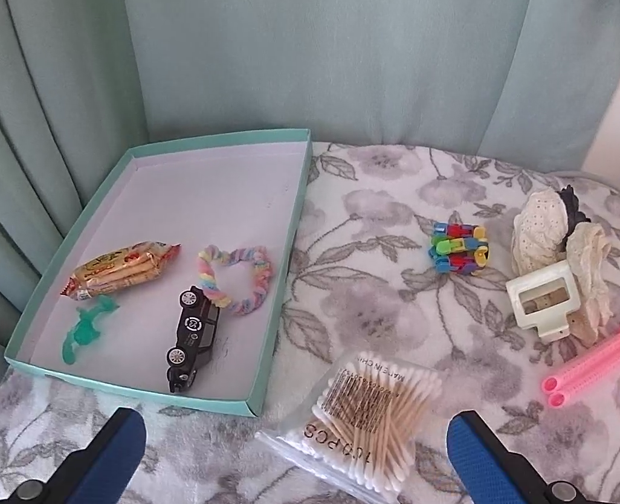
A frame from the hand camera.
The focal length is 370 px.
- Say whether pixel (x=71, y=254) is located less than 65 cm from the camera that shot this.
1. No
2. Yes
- 2
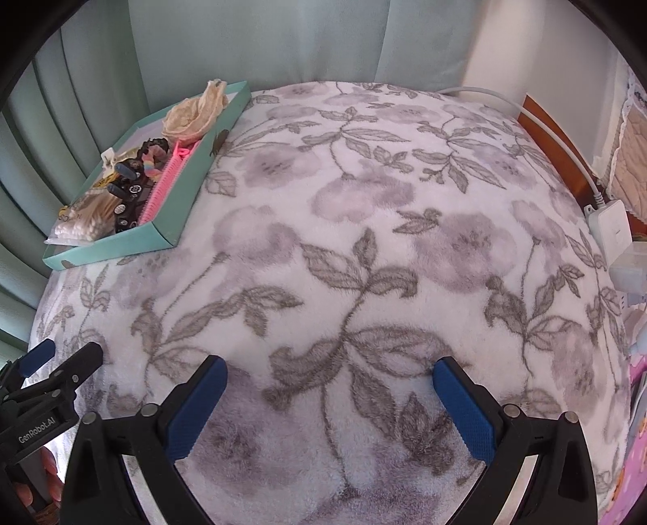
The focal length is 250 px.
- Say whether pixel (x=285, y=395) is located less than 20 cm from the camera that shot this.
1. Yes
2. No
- 1
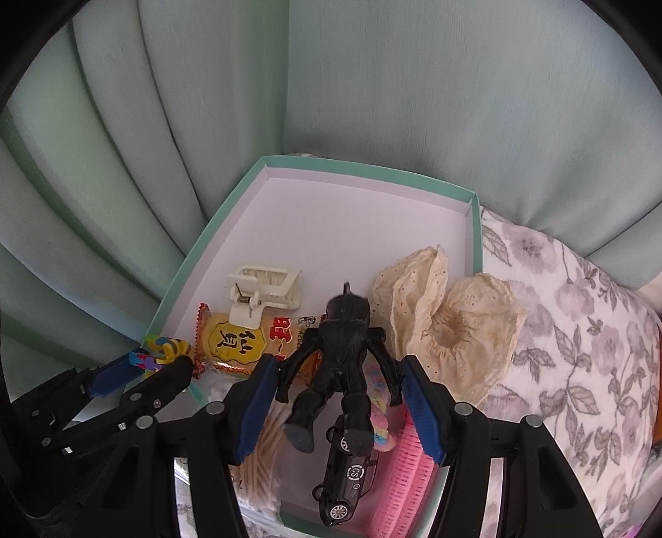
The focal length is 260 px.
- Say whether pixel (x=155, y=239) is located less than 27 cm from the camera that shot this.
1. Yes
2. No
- 1
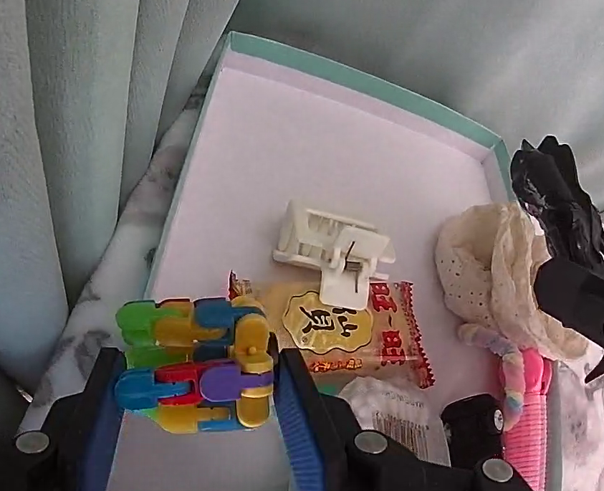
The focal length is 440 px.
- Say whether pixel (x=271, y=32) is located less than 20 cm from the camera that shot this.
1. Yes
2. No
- 2
